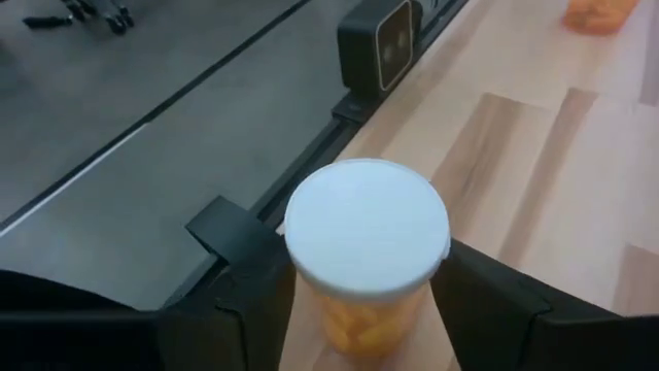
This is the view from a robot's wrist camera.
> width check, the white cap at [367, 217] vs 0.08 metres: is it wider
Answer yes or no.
no
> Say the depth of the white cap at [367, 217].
9 centimetres
